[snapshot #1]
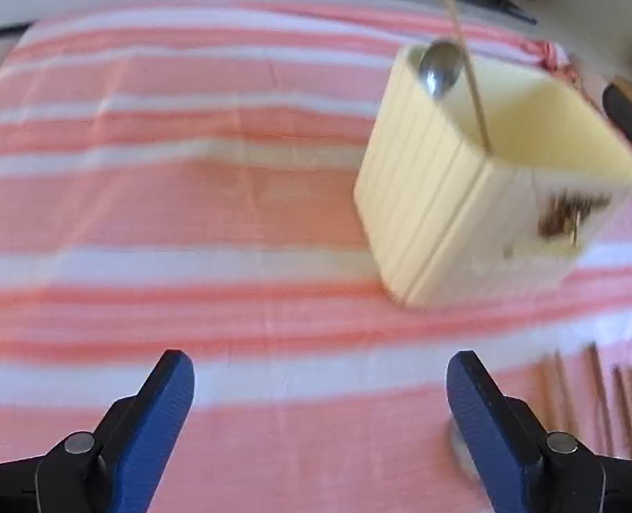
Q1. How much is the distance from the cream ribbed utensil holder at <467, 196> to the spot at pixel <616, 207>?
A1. Roughly 11.9 cm in a straight line.

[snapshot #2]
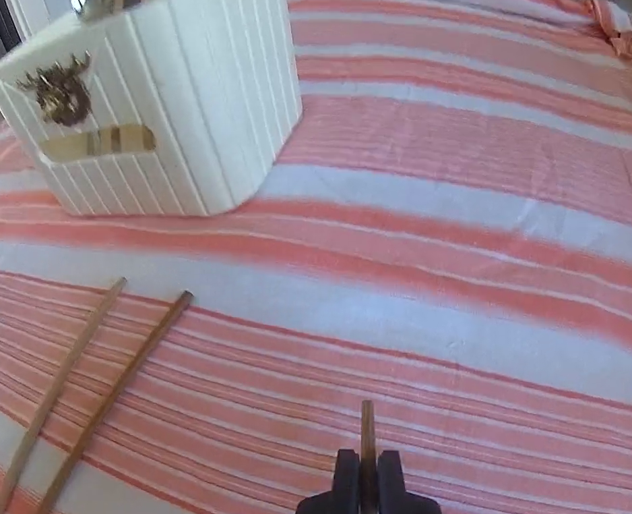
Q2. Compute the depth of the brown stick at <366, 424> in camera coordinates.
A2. Estimated at 12.5 cm.

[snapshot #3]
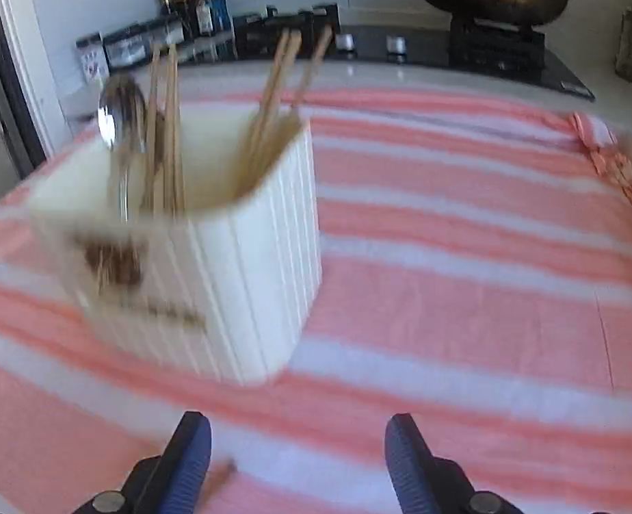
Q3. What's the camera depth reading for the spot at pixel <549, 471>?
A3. Roughly 18.7 cm.

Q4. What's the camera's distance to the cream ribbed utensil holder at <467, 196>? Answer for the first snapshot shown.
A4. 19.6 cm or so.

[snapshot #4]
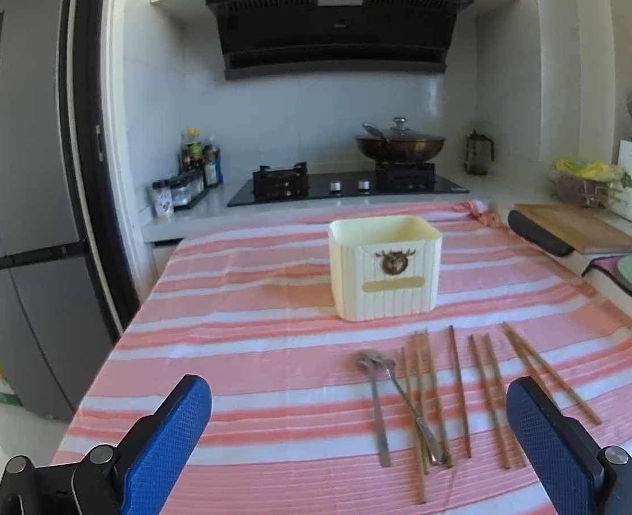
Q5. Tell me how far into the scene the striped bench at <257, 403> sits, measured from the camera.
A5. It's roughly 38.5 cm from the lens.

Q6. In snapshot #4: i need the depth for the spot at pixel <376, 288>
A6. I'd say 51.0 cm.

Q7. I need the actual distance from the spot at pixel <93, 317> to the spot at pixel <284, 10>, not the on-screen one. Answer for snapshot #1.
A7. About 45.7 cm apart.

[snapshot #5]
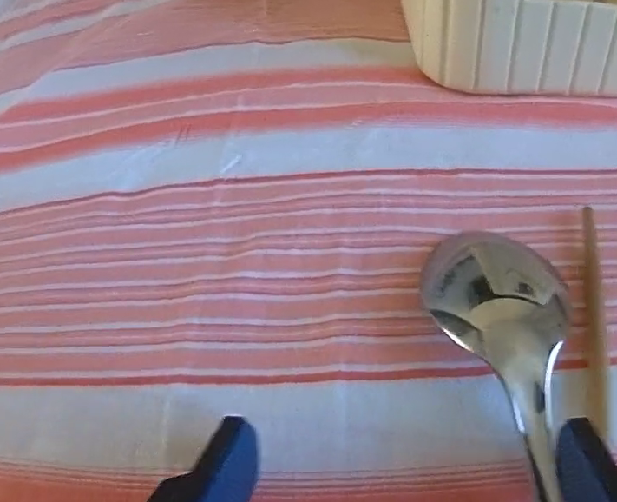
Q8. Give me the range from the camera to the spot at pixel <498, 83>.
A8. It's roughly 21.2 cm from the lens.

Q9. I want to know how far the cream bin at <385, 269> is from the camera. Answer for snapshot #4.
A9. About 49.6 cm from the camera.

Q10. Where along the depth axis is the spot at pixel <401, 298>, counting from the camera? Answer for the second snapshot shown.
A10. Roughly 17.4 cm.

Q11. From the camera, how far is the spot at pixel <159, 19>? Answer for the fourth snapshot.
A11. 95.2 cm, roughly.

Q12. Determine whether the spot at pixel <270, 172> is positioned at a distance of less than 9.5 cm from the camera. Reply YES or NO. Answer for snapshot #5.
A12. NO

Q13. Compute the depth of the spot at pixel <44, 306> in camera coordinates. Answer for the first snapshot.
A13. The depth is 22.0 cm.

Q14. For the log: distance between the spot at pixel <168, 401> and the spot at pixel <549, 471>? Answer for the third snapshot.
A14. The distance is about 23.5 cm.

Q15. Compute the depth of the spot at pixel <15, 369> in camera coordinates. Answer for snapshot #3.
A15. That's 26.5 cm.

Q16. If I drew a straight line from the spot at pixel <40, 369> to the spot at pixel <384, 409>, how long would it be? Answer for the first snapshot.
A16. About 19.6 cm, straight-line.

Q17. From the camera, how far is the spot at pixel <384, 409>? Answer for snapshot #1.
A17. Maybe 22.6 cm.

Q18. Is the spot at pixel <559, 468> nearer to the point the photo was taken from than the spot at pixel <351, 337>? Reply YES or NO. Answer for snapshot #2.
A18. YES

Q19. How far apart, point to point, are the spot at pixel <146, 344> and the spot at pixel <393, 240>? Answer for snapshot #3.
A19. They're about 21.2 cm apart.

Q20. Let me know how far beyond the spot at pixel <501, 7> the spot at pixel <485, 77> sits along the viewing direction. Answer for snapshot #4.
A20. That's about 26.2 cm.

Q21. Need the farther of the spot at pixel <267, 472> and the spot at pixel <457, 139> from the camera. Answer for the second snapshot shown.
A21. The spot at pixel <457, 139> lies farther out.

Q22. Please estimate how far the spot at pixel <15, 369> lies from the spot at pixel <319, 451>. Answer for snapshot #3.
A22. Around 25.0 cm.

